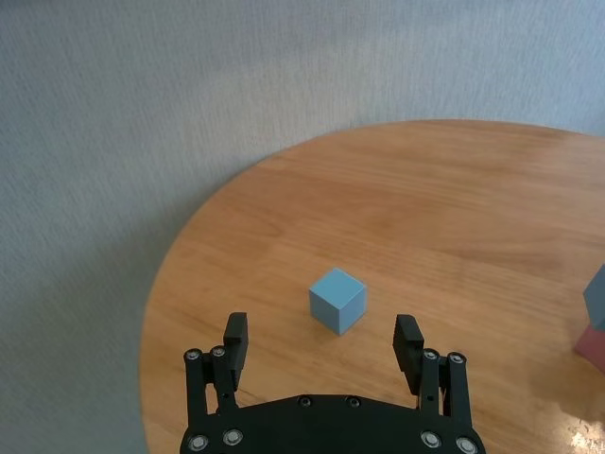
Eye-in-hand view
In this photo, of the spot at (261, 374) and the spot at (392, 182), the one closer to the camera is the spot at (261, 374).
distance from the spot at (201, 87) to the spot at (484, 405) is roughly three hundred ninety-four millimetres
Looking through the camera, the spot at (265, 286) is about three hundred eighteen millimetres away.
The camera depth at the spot at (133, 278) is four hundred eighty millimetres.
